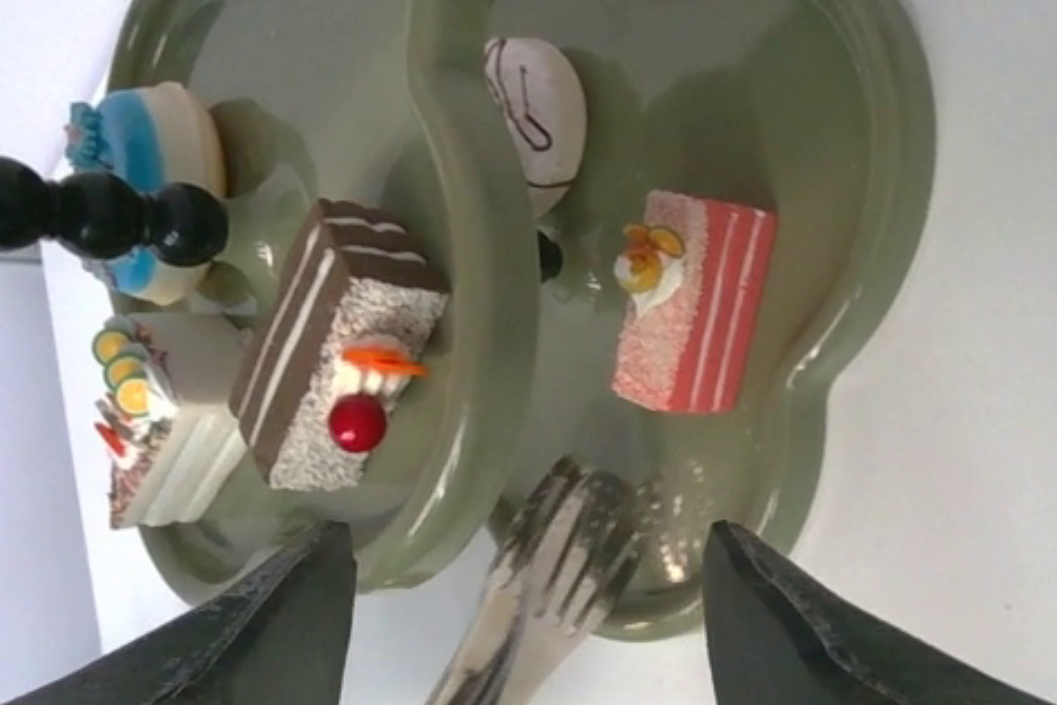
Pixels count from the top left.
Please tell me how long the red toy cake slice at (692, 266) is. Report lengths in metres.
0.064 meters end to end.
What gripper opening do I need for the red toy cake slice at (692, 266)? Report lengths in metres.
I'd estimate 0.040 meters.
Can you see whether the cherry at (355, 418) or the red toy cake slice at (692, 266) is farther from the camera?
I'd go with the red toy cake slice.
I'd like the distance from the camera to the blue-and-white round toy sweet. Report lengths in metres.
Around 0.280 meters.
